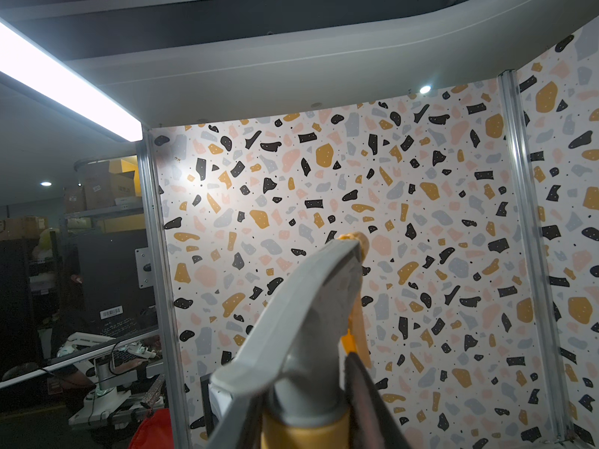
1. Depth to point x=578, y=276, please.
599 mm
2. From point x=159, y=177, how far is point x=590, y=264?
1090 mm
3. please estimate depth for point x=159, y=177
693 mm
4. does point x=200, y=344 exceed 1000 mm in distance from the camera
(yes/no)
No
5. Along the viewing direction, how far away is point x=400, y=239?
716 mm
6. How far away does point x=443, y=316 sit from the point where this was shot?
706 mm
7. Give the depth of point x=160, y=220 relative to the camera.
679 mm
